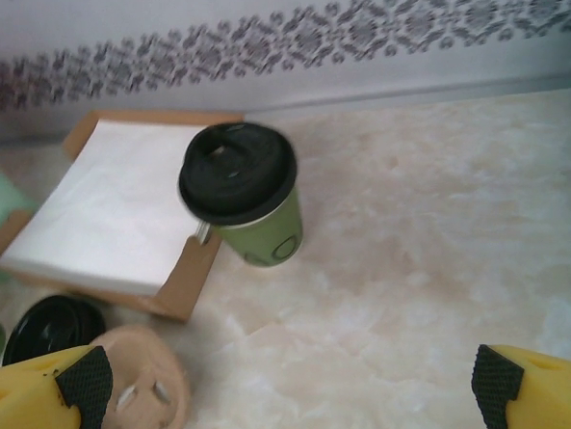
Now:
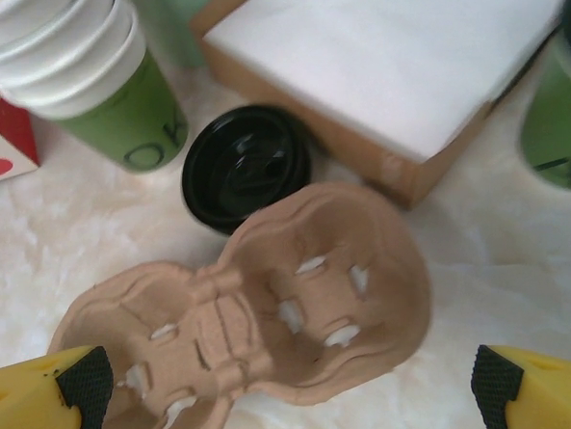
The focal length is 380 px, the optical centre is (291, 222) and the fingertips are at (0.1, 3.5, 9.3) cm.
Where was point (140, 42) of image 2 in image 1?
out of view
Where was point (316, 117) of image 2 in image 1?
[90, 288]
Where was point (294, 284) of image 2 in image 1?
[116, 418]
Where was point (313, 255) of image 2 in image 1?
[124, 388]
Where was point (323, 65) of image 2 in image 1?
[91, 248]
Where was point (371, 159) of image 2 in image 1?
[135, 303]
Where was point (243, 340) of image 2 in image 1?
out of view
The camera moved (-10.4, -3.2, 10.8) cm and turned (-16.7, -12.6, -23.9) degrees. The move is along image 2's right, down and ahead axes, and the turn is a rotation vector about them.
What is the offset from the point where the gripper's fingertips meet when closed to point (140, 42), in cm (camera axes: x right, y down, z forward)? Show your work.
Same point in image 1: out of view, so can't triangulate
Estimated depth ≈ 21.5 cm
Right of the camera = (x - centre x) * depth / focal length = (140 - 291) * 21.5 / 380 = -8.5 cm
Down from the camera = (y - centre y) * depth / focal length = (42 - 222) * 21.5 / 380 = -10.2 cm
From the fingertips = (right, down, depth) - fingertips = (-8.5, -10.2, 21.5) - (0.1, 3.5, 9.3) = (-8.6, -13.7, 12.2) cm
Between the fingers? no
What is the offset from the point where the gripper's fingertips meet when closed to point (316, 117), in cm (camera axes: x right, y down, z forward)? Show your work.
Same point in image 1: (90, 288)
Lens distortion: small
With the camera's turn undone = (90, 288) rotated by (16.7, 12.6, 23.9) degrees = (196, 113)
Shift in x = 196 - 316 = -120 px
Pixels from centre = 196 - 291 = -95 px
Depth = (focal length * move right - pixels from centre * move ahead) / shift = (380 * (-10.4) - (-95) * 10.8) / (-120) = (-3952 - (-1026)) / (-120) = -2926 / (-120) = 24.4 cm
Right of the camera = (x - centre x) * depth / focal length = (316 - 291) * 24.4 / 380 = 1.6 cm
Down from the camera = (y - centre y) * depth / focal length = (117 - 222) * 24.4 / 380 = -6.7 cm
From the fingertips = (right, down, depth) - fingertips = (1.6, -6.7, 24.4) - (0.1, 3.5, 9.3) = (1.5, -10.2, 15.1) cm
Between the fingers? no
